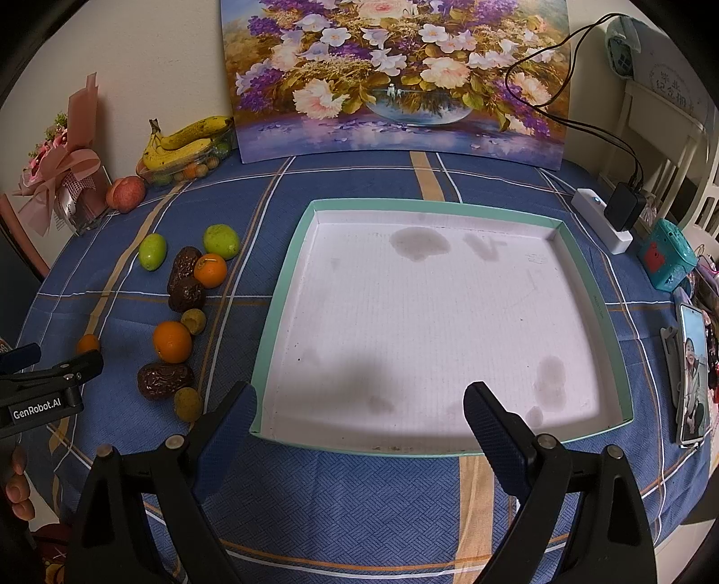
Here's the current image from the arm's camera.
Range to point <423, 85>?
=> 0.311 m, roughly.
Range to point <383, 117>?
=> 0.355 m, roughly.
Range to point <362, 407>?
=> 0.183 m, roughly.
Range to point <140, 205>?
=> 0.394 m, roughly.
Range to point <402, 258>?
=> 0.256 m, roughly.
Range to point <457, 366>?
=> 0.194 m, roughly.
